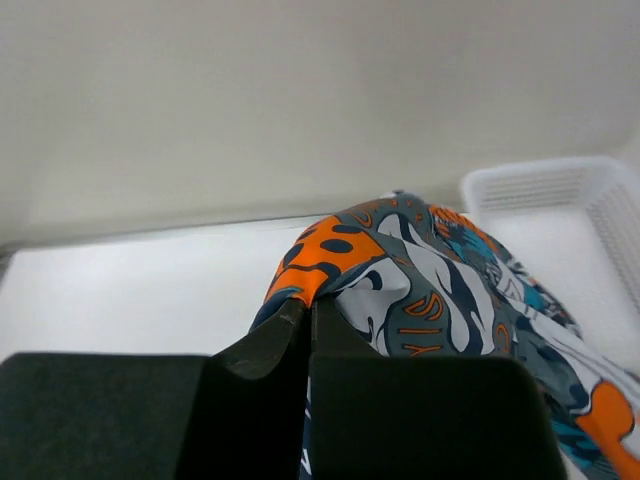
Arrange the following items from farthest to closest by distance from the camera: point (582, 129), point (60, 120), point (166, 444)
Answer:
point (582, 129) > point (60, 120) > point (166, 444)

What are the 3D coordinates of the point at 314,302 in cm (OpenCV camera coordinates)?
(-0.4, 2.0, 12.0)

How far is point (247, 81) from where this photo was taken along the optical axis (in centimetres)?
48.0

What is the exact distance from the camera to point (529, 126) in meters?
0.59

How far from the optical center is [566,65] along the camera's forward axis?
493mm

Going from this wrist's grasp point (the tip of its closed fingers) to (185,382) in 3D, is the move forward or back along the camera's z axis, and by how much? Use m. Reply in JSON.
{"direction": "back", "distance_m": 0.116}

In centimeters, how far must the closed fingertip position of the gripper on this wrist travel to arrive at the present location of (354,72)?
39.9

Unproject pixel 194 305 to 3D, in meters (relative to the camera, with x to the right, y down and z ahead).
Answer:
(-0.232, 0.118, 0.677)

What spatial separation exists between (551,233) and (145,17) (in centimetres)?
67.8

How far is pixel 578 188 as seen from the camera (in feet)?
2.20

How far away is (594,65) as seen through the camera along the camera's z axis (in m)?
0.50

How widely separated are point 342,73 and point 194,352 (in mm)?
480

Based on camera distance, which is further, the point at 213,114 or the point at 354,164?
the point at 354,164

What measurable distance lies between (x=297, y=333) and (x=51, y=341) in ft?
2.48

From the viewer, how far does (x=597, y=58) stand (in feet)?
1.60

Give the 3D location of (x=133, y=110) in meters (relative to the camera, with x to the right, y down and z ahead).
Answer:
(-0.254, -0.165, 0.506)

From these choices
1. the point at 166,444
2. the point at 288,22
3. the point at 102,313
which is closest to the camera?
the point at 166,444

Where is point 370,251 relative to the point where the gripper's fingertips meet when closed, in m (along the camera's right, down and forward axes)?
(0.022, -0.013, 0.007)

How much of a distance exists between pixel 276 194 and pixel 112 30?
34.6 centimetres

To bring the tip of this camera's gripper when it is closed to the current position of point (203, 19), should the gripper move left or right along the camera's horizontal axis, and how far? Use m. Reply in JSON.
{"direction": "left", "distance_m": 0.125}

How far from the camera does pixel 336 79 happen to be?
0.49 m

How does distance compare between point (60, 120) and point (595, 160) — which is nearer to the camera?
point (60, 120)

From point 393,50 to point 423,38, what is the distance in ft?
0.12

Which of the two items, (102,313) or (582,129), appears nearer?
(582,129)

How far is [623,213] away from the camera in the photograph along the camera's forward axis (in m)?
0.60

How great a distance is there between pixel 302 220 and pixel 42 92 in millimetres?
430

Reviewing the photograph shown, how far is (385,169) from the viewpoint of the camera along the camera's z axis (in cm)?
65.4
